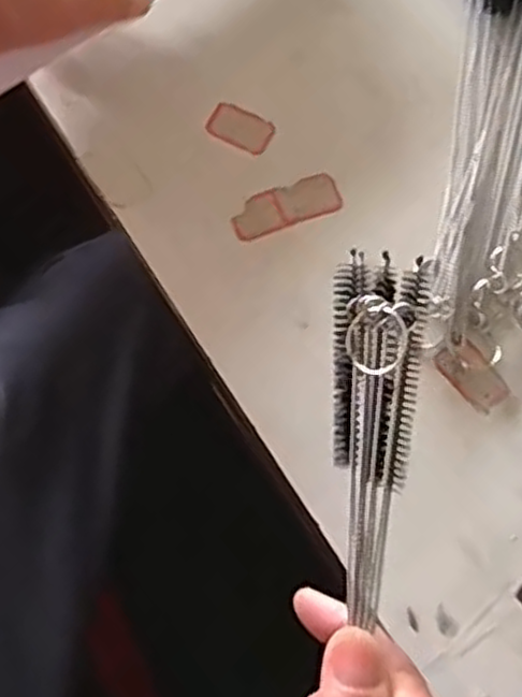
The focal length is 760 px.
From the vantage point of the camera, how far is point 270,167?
0.412m

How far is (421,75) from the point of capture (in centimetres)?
42.2

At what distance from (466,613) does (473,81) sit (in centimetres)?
26.9

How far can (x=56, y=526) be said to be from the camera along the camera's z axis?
0.491 meters

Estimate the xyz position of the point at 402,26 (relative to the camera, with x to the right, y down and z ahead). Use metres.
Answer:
(0.085, -0.192, 0.425)

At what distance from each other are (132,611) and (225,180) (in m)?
0.461

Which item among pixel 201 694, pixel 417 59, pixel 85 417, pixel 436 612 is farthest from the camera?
pixel 201 694

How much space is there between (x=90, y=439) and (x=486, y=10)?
0.370 metres

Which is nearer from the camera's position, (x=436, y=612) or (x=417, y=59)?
(x=436, y=612)

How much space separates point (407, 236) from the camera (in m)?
0.401

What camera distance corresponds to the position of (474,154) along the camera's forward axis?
1.341 feet

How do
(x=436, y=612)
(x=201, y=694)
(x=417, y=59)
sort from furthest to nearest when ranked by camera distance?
(x=201, y=694)
(x=417, y=59)
(x=436, y=612)

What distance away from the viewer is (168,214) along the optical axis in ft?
1.319

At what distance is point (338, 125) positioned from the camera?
1.373ft

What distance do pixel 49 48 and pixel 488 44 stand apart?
253 mm

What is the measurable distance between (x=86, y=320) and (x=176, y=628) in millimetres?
315

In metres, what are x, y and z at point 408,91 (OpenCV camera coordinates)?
(0.085, -0.149, 0.420)

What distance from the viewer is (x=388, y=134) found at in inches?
16.41

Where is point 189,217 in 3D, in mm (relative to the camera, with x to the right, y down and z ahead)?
(-39, -73, 403)

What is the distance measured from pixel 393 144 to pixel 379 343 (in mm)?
163

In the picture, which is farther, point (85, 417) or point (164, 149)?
point (85, 417)

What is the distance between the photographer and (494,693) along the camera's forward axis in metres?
0.371

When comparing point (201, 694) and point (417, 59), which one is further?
point (201, 694)
